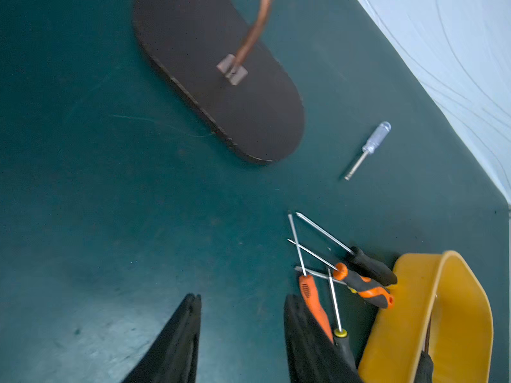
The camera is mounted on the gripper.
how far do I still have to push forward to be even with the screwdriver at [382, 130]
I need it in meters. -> 0.295 meters
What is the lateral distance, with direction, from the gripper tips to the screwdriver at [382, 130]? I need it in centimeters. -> 23.0 centimeters to the right
